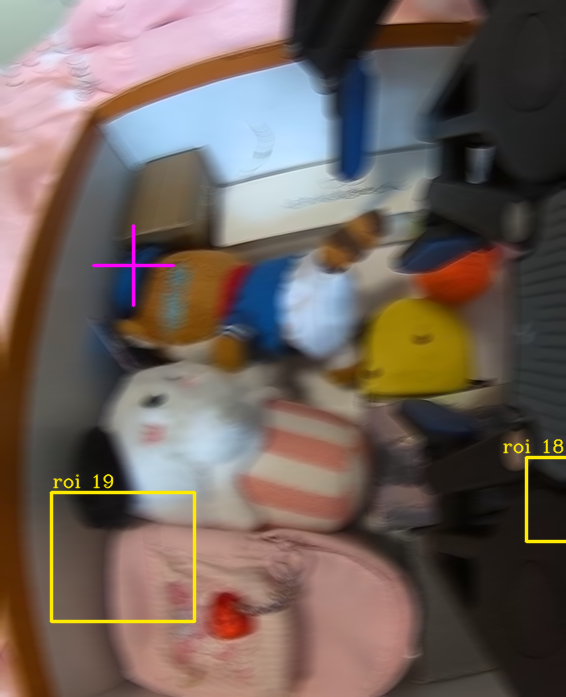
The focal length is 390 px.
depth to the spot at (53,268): 0.146 m.
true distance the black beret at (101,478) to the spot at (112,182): 0.155 m.
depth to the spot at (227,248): 0.214 m.
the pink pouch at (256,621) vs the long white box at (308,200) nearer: The pink pouch.
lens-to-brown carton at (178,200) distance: 0.196 m.
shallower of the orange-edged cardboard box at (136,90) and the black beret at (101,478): The black beret.
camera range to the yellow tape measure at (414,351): 0.171 m.
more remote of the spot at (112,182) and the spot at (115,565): The spot at (112,182).
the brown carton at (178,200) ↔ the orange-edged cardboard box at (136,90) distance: 0.069 m.
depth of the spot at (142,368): 0.174 m.
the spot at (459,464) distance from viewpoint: 0.081 m.
